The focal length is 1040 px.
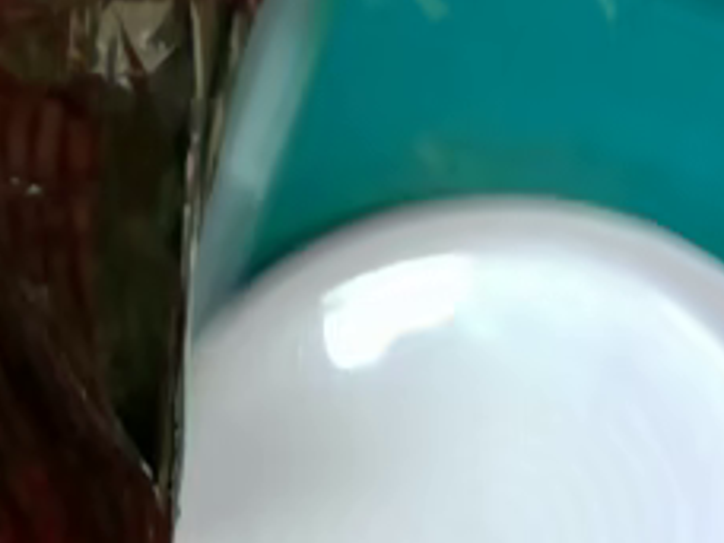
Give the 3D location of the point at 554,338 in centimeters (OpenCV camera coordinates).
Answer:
(4.7, 1.7, 28.1)

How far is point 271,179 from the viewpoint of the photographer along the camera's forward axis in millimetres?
271

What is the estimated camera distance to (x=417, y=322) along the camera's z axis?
27.5 centimetres

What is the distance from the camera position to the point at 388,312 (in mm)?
272

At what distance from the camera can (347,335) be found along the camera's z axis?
271 millimetres

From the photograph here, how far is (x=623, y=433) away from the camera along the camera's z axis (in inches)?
11.32

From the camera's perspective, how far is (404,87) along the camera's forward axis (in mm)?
274

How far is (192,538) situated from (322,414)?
0.159ft

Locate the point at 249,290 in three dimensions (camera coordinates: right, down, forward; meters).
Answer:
(-0.029, 0.005, 0.258)

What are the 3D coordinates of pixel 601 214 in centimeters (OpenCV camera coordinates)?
(5.9, -1.5, 28.1)

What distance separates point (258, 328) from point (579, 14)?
0.11m

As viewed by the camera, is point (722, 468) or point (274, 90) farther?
point (722, 468)

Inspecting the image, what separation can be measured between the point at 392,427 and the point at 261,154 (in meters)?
0.08

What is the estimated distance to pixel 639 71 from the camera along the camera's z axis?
0.28m

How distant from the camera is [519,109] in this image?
27.9 centimetres

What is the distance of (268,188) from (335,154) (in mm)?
19

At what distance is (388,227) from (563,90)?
0.06m

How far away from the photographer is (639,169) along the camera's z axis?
284mm

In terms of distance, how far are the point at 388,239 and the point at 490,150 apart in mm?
38
